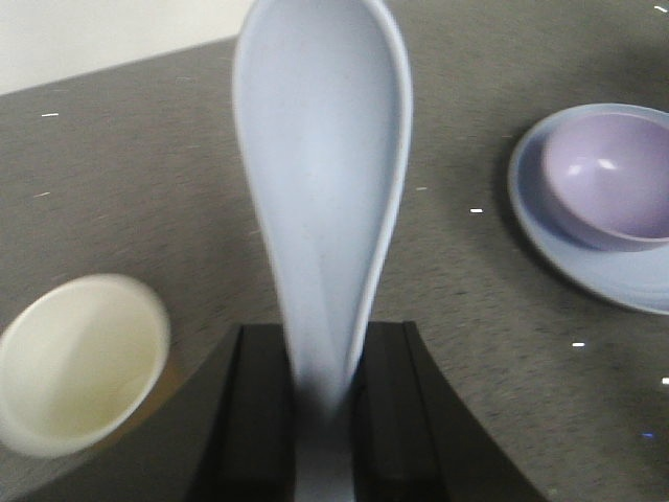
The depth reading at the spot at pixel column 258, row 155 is 4.3 in.
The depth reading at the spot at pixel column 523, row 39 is 23.8 in.
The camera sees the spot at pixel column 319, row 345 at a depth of 3.9 in.
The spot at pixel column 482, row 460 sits 2.8 in from the camera.
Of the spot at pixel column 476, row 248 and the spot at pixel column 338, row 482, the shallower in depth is the spot at pixel column 338, row 482.
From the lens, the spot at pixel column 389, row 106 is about 4.1 in away.
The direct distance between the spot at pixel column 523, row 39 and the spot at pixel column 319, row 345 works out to 23.9 in.
